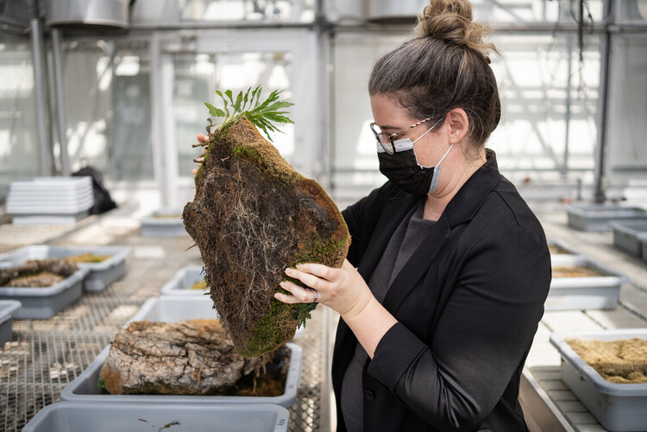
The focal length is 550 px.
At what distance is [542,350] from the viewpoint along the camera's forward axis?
2449mm

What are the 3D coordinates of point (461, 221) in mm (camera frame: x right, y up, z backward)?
(307, -12, -1222)

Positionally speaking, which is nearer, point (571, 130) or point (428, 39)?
point (428, 39)

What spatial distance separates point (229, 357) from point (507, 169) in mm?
5720

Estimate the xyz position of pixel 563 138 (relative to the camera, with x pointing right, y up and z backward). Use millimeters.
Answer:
(2905, 934, -6652)

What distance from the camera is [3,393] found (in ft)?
6.03

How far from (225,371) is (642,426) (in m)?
1.33

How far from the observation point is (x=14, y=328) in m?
2.47

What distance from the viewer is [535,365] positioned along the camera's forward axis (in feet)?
7.48

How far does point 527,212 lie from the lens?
46.9 inches

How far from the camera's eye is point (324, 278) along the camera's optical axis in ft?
3.76

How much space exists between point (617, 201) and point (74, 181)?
18.8ft

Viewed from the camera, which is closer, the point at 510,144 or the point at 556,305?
the point at 556,305

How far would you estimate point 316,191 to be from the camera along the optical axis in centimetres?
121

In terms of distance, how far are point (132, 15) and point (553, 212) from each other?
17.6ft

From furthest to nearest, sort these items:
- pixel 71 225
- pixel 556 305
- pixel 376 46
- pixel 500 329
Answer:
pixel 376 46
pixel 71 225
pixel 556 305
pixel 500 329

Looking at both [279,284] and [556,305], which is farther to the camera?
[556,305]

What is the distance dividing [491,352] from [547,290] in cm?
18

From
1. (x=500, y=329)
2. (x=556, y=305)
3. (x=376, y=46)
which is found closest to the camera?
(x=500, y=329)

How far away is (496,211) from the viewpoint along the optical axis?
46.6 inches

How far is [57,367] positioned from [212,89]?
505 centimetres

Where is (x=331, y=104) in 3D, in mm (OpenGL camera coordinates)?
(99, 1353, -6664)

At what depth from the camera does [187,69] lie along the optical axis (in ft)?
21.6
